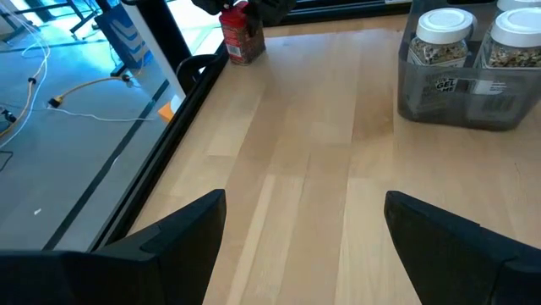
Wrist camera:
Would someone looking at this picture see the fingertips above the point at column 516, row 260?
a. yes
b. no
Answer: a
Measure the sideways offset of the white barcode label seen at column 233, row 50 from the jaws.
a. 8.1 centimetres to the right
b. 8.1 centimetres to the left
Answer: b
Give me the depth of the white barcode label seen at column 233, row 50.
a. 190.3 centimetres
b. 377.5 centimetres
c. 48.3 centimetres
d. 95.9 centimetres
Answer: c
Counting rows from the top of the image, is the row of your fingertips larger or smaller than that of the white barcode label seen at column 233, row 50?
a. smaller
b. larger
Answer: b
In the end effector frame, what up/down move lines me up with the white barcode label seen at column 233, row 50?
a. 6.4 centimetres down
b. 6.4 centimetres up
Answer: b
